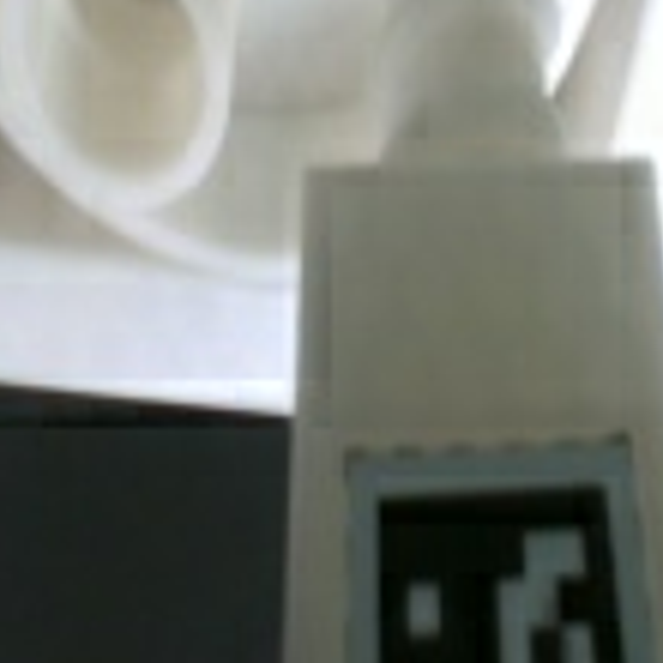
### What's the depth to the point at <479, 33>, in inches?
3.7 inches.

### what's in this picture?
a blurry close-up of a pale grey blocky object with a black and white square-patterned marker on it, with a white loop, a white surface and a dark area around it.

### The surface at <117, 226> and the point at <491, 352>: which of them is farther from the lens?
The surface at <117, 226>.

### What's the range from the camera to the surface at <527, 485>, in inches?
3.0 inches.

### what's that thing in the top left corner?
it's a white curved loop that looks like a bent tube, cable or handle.

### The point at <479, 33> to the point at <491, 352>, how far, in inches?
0.9 inches.

